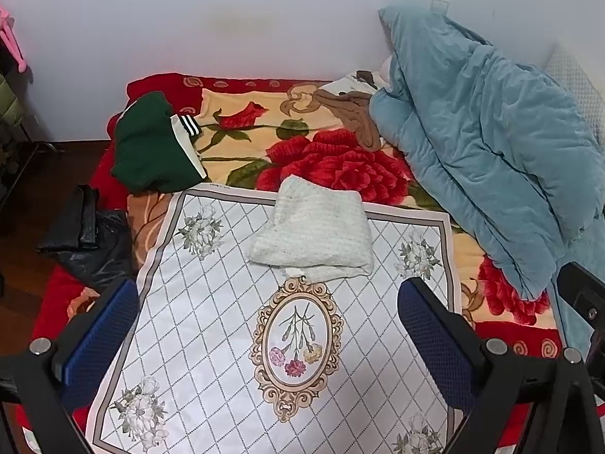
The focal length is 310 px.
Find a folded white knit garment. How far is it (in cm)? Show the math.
Location: (315, 233)
Edge pixels: (269, 220), (372, 247)
Span in pixels = √((372 − 269)² + (247 − 220)²) = 106 px
Physical span ≈ 26.0 cm
Distance = focal length × physical span ÷ span in pixels = 310 × 26.0 ÷ 106 = 76.0 cm
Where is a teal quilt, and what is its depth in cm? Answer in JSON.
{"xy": [485, 145], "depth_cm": 74.0}
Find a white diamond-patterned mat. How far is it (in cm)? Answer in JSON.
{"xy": [213, 352], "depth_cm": 60.9}
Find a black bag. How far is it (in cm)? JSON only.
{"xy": [89, 233], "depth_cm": 70.8}
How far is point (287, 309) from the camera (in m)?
0.676
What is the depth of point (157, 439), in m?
0.471
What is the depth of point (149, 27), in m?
1.106
